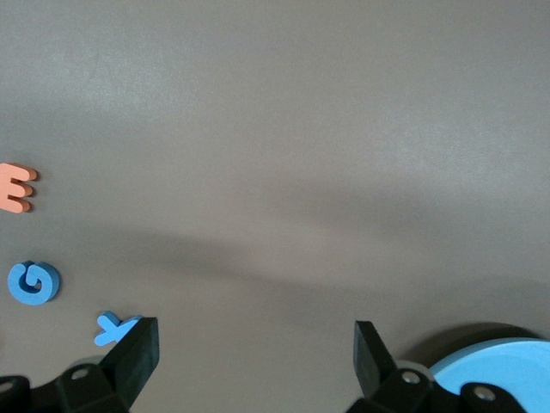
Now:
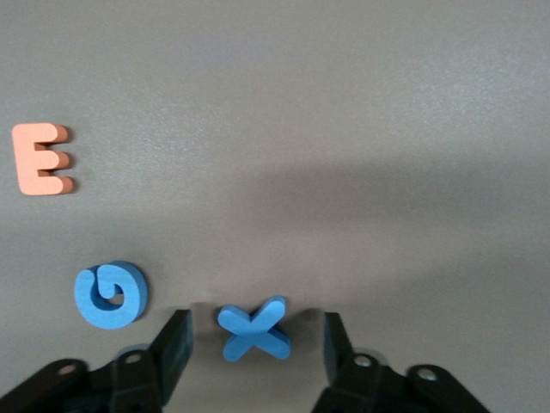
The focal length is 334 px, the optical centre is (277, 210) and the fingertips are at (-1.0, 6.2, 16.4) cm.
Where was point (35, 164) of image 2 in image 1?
[8, 191]
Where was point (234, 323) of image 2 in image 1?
[106, 325]
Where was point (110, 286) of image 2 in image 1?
[34, 278]
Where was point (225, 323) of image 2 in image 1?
[101, 323]
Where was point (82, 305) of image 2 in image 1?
[11, 283]
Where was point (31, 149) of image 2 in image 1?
[8, 181]
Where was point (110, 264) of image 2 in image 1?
[38, 265]
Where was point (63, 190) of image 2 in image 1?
[22, 211]
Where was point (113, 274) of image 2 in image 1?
[38, 272]
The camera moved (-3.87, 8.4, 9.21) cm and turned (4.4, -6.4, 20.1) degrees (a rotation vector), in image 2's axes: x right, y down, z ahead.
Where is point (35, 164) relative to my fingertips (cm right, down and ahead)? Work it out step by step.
Match in image 1: (8, 191)
Lens distortion: small
Corrected for the turn = (8, 191) rotated by (-4.4, 6.4, -20.1) degrees = (75, 298)
Parallax in y = 298 - 164 = 134 px
Pixels from centre = 298 - 210 = 88 px
Depth = (focal length * move down - pixels from centre * move ahead) / parallax = (334 * 8.4 - 88 * 9.21) / 134 = (2805.6 - 810.48) / 134 = 1995.12 / 134 = 14.9 cm
Right of the camera = (x - centre x) * depth / focal length = (35 - 277) * 14.9 / 334 = -10.8 cm
Down from the camera = (y - centre y) * depth / focal length = (164 - 210) * 14.9 / 334 = -2.1 cm
From the fingertips = (right, down, depth) - fingertips = (-10.8, -2.1, 14.9) - (-1.0, 6.2, 16.4) = (-9.8, -8.3, -1.5) cm
Between the fingers? no
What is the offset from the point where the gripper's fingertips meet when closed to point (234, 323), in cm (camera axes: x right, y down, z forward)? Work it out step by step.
Match in image 1: (106, 325)
Lens distortion: small
Corrected for the turn = (106, 325) rotated by (-4.4, 6.4, -20.1) degrees = (198, 394)
Parallax in y = 394 - 323 = 71 px
Pixels from centre = 394 - 210 = 184 px
Depth = (focal length * move down - pixels from centre * move ahead) / parallax = (334 * 8.4 - 184 * 9.21) / 71 = (2805.6 - 1694.64) / 71 = 1110.96 / 71 = 15.6 cm
Right of the camera = (x - centre x) * depth / focal length = (234 - 277) * 15.6 / 334 = -2.0 cm
Down from the camera = (y - centre y) * depth / focal length = (323 - 210) * 15.6 / 334 = 5.3 cm
From the fingertips = (right, down, depth) - fingertips = (-2.0, 5.3, 15.6) - (-1.0, 6.2, 16.4) = (-1.0, -0.9, -0.8) cm
Between the fingers? yes
